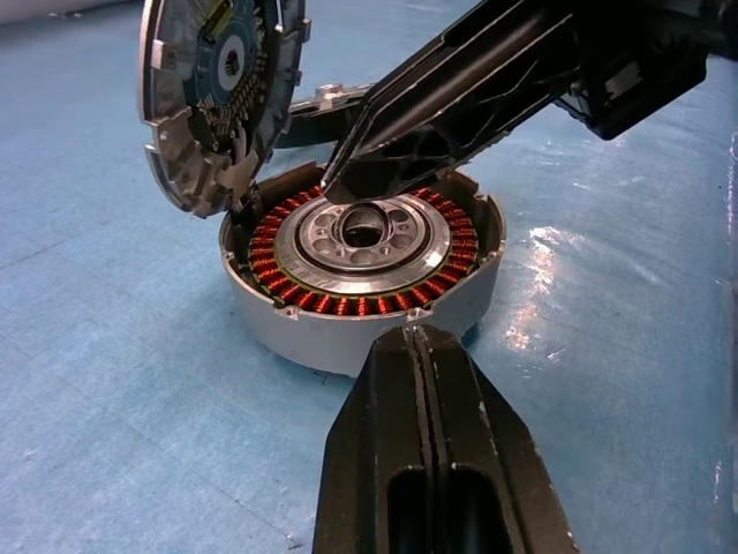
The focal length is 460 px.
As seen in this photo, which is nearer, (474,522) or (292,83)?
(474,522)

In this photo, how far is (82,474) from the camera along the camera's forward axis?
0.128 m

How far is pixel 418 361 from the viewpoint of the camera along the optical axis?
8.1 centimetres

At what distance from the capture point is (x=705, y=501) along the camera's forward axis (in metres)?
0.123

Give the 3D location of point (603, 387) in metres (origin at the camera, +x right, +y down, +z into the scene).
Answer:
(0.077, 0.035, 0.149)

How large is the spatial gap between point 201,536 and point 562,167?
0.780 ft

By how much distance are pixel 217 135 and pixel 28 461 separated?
11.1cm

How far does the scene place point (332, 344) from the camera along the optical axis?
0.427ft

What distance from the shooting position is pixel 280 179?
7.03 inches

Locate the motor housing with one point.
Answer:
(346, 329)

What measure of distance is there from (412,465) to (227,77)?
0.124 meters

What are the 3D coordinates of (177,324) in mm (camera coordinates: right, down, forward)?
(-71, 17, 169)

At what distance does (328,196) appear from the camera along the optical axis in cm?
12.9

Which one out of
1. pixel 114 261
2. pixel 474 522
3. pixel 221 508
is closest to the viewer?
pixel 474 522

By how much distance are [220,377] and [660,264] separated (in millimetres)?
183

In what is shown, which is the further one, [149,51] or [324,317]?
[324,317]

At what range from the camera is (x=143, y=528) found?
11.8cm

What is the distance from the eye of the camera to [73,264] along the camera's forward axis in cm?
19.4
